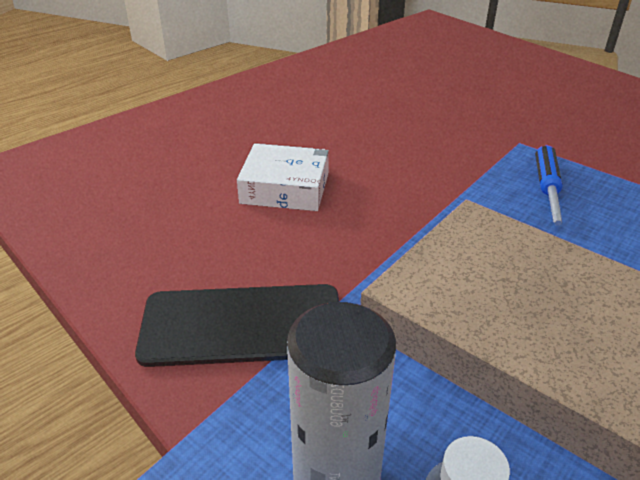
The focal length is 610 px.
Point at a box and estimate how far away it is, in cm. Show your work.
Pixel: (283, 177)
Opposite edges: (240, 173), (325, 180)
Span in pixels = sqrt((325 - 240)**2 + (180 - 173)**2) = 85 px
Physical span ~ 8.5 cm
Distance = focal length * physical span / span in pixels = 610 * 8.5 / 85 = 61.0 cm
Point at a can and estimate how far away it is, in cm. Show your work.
Pixel: (339, 391)
Opposite edges: (289, 391), (390, 391)
Span in pixels = 390 - 289 = 101 px
Physical span ~ 5.0 cm
Distance = focal length * physical span / span in pixels = 610 * 5.0 / 101 = 30.2 cm
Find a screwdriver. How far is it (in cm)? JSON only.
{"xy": [550, 178], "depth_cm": 61.2}
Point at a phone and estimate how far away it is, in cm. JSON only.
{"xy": [223, 323], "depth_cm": 47.3}
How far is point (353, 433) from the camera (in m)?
0.303
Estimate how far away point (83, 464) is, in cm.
132.2
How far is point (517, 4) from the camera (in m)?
2.599
